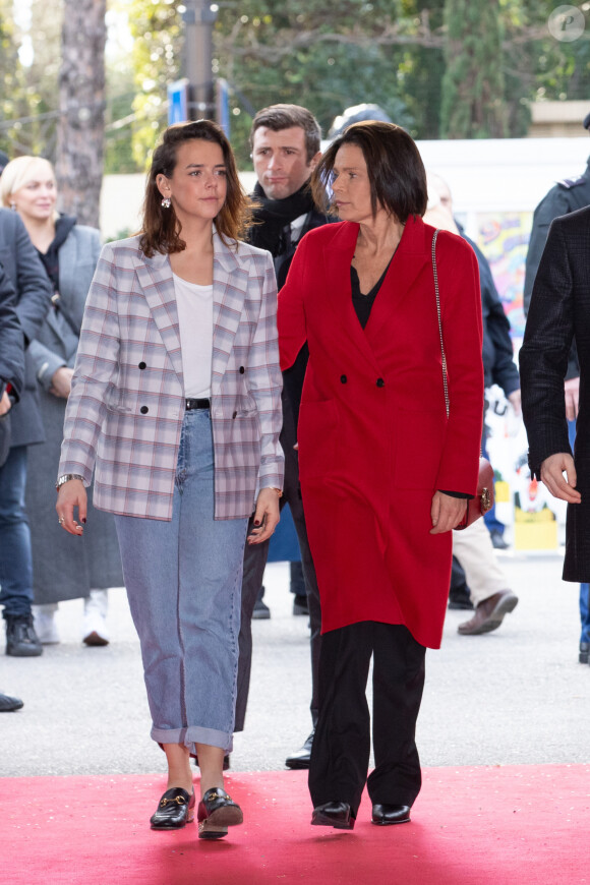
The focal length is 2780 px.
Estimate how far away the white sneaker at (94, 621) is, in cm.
1455.8
